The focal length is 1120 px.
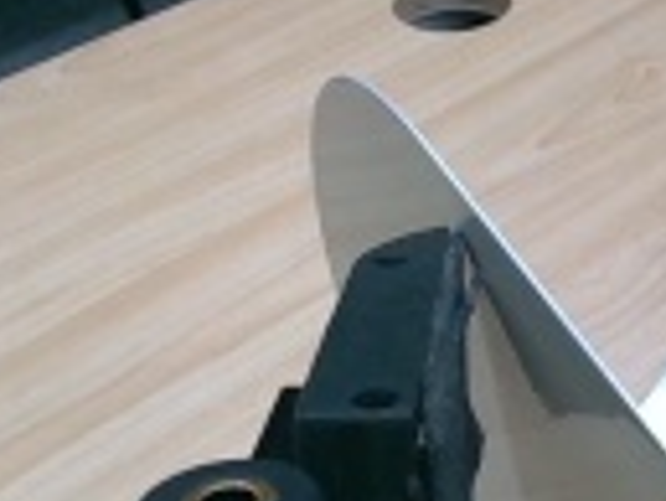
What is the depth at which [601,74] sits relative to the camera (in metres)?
0.419

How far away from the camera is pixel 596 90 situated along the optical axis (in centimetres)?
41.1

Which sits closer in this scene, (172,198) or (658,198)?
(658,198)

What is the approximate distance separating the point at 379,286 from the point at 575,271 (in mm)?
247

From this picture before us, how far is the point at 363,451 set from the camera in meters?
0.079

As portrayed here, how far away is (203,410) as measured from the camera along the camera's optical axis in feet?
1.045

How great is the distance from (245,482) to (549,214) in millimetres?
296

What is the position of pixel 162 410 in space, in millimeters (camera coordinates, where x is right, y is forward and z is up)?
(-45, 321, -45)

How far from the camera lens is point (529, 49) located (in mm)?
439

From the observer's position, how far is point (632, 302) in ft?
1.069

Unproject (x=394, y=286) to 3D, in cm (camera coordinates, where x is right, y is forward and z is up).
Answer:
(0.6, 10.1, -0.3)

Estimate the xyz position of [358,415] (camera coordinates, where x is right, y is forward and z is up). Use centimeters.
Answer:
(0.2, 7.9, -1.2)

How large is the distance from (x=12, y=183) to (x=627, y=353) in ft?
0.731

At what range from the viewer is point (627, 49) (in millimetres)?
431

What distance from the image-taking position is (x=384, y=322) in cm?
9.4

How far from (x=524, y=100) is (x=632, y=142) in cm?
4.7

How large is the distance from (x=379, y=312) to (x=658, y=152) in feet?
0.998

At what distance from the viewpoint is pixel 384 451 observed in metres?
0.079

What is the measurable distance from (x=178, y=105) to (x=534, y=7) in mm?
148
